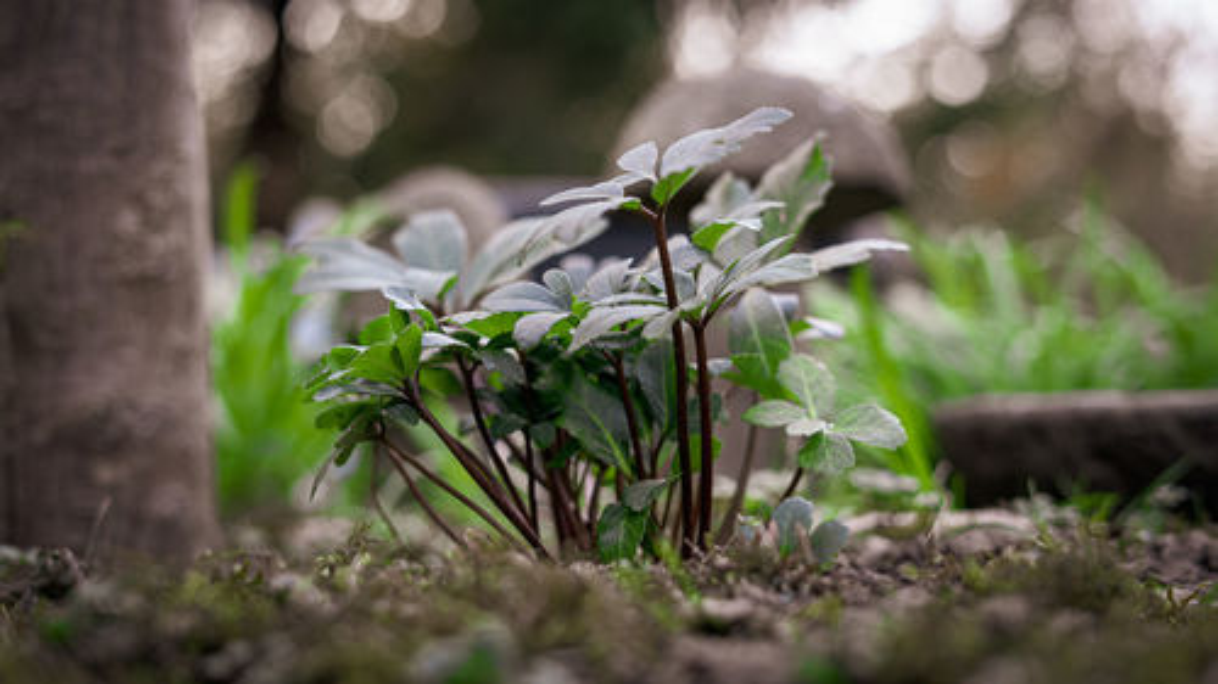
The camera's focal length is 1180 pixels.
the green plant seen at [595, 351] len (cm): 30.5
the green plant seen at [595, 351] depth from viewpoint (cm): 60.6
